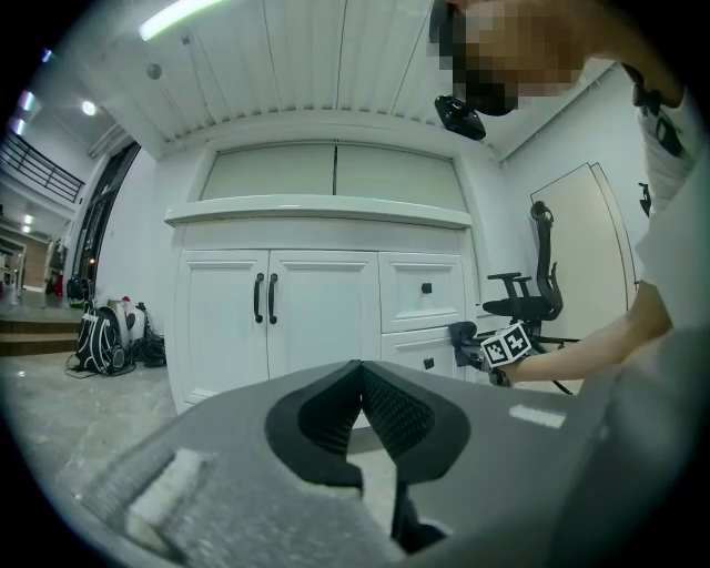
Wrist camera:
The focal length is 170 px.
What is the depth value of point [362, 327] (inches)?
The camera is 16 in from point [362, 327].
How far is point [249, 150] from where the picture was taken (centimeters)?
The depth is 163 cm.
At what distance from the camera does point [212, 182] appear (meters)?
I'd say 1.51 m.
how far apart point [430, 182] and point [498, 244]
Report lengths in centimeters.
About 112 cm.
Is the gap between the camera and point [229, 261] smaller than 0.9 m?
Yes
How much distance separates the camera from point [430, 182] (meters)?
That's 1.82 m.
